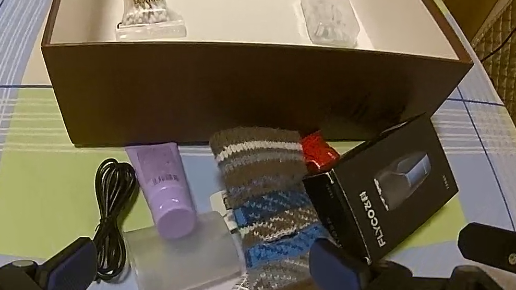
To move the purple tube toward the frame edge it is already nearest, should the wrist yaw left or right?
right
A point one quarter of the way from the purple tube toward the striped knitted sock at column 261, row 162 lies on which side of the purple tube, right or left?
right
